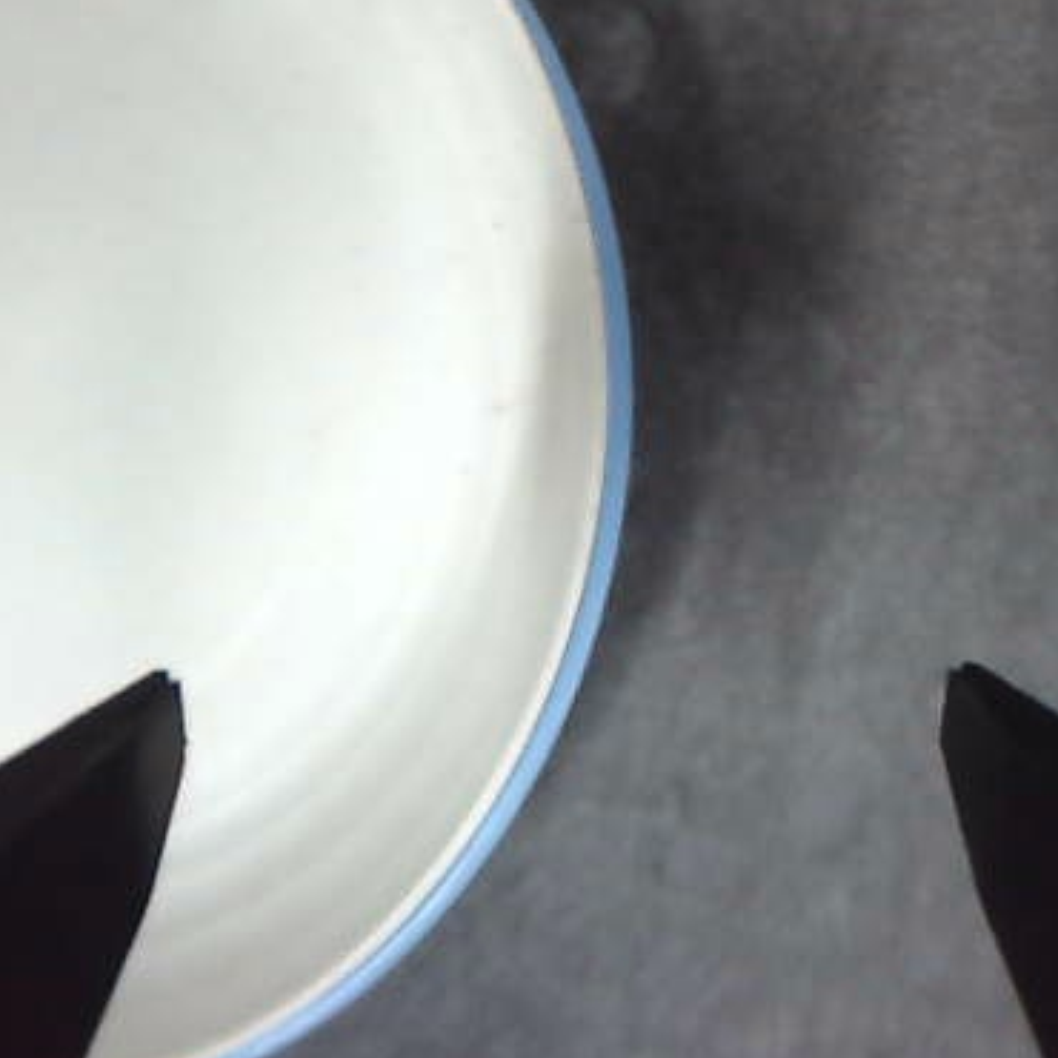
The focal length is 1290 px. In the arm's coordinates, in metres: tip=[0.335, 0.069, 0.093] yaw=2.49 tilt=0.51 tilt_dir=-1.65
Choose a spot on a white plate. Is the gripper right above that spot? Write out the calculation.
White plate: pixel (127, 304)
Spot straight below the gripper: (691, 632)
Offset right in the picture ~ -0.085 m
Offset up in the picture ~ 0.047 m
Picture right, in the arm's axes = (cos(yaw), sin(yaw)) = (cos(2.49), sin(2.49)) = (-0.795, 0.606)
Picture up, in the arm's axes = (-sin(yaw), cos(yaw)) = (-0.606, -0.795)
Move = offset right * picture right + offset up * picture up = -0.085 * (-0.795, 0.606) + 0.047 * (-0.606, -0.795) = (0.039, -0.089) m
Goal = tip + move = (0.335, 0.069) + (0.039, -0.089) = (0.374, -0.020) m
Distance to move = sqrt(0.039**2 + (-0.089)**2) = 0.097 m
Lined up (within 0.02 m)? 0.097 >= 0.02, so no
